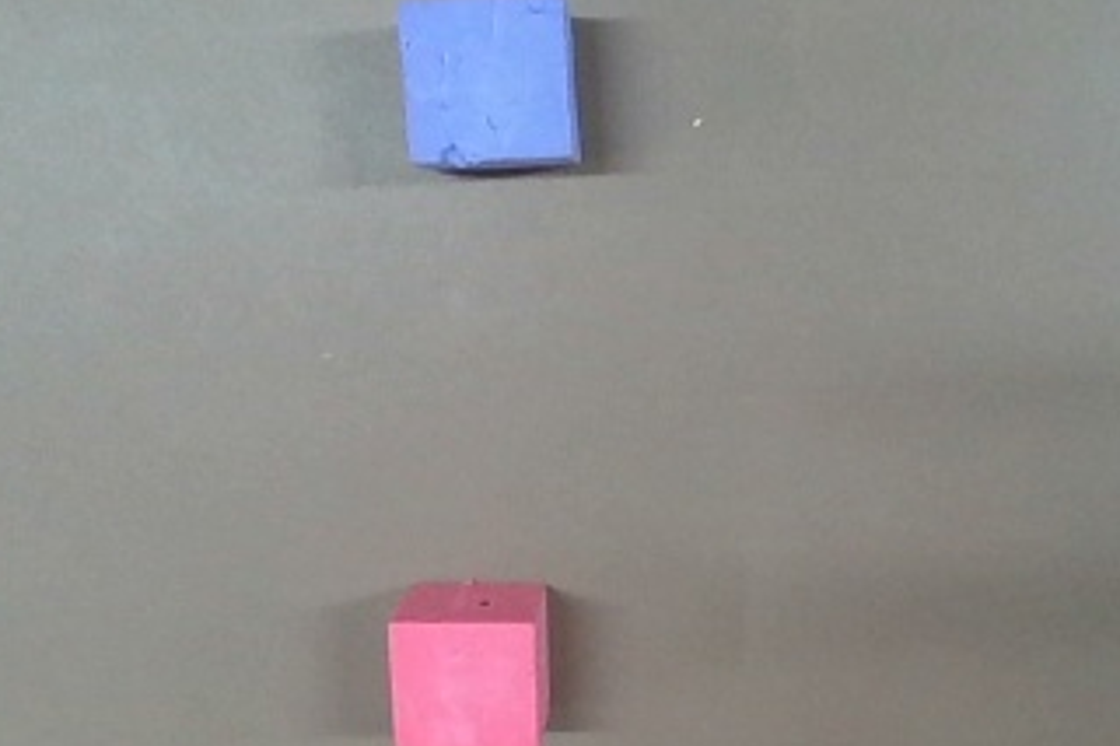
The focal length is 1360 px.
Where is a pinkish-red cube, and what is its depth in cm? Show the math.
Location: (463, 639)
Endpoints: (390, 670), (547, 670)
Apparent span = 547 − 390 = 157 px
Real span ≈ 6.4 cm
Depth = focal length × real span / apparent span = 1360 × 6.4 / 157 = 55.4 cm
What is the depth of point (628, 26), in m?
0.549
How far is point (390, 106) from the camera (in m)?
0.557
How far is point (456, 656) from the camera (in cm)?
55.2
